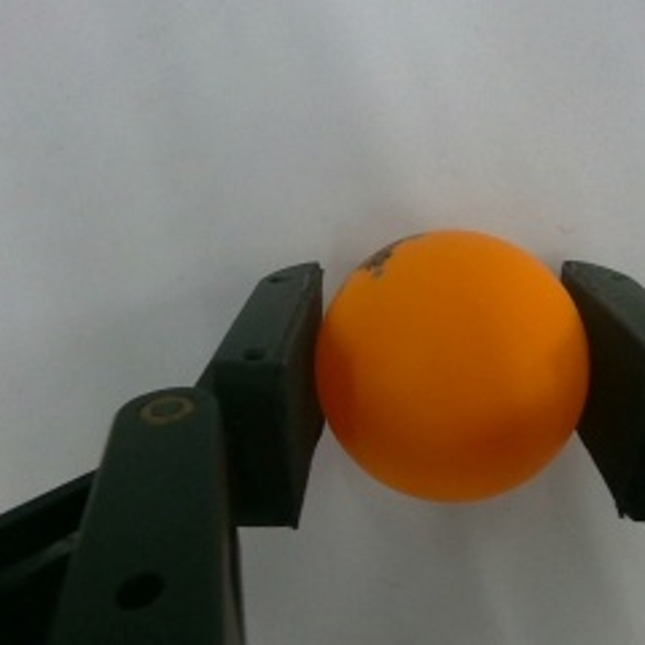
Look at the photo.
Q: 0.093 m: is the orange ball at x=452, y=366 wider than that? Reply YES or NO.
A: NO
